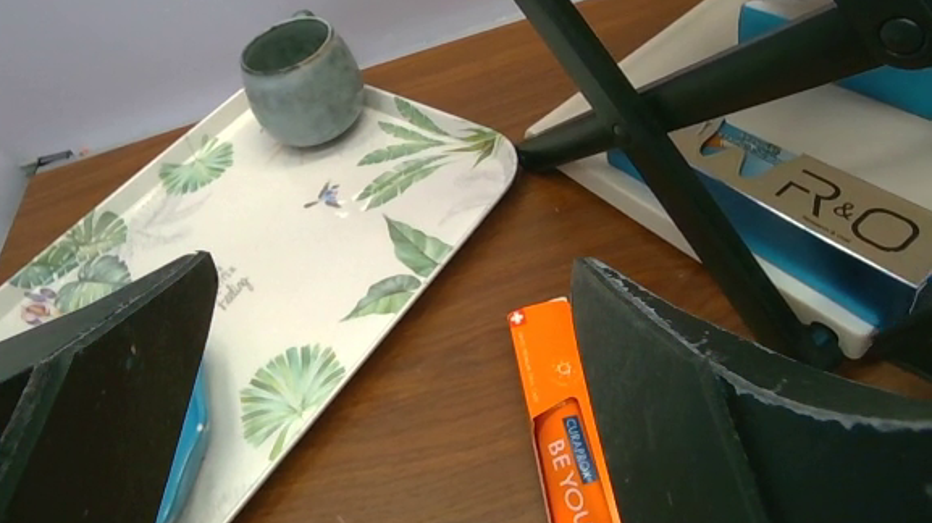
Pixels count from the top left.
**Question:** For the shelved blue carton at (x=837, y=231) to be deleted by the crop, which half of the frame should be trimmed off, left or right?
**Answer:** right

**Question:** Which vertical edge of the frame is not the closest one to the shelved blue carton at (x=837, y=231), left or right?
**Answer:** left

